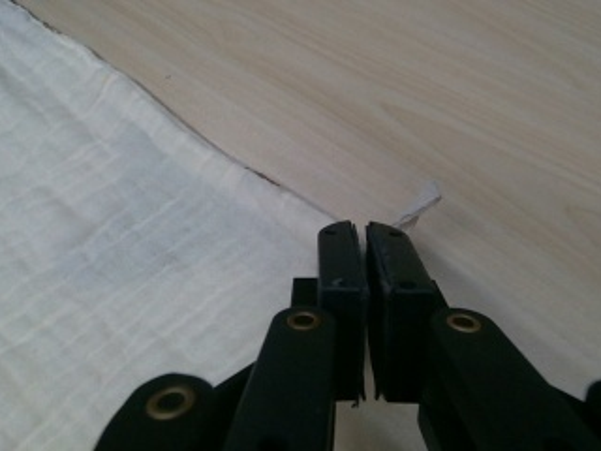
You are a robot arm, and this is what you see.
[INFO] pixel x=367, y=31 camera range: 6.8 in.
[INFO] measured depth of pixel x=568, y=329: 4.4 in.
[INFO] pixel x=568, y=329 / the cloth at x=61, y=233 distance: 6.4 in.
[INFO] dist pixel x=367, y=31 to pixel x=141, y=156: 4.2 in.
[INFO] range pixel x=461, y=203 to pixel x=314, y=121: 2.4 in.
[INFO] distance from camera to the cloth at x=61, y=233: 5.6 in.
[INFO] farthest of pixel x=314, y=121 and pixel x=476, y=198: Pixel x=314, y=121.
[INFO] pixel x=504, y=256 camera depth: 4.9 in.
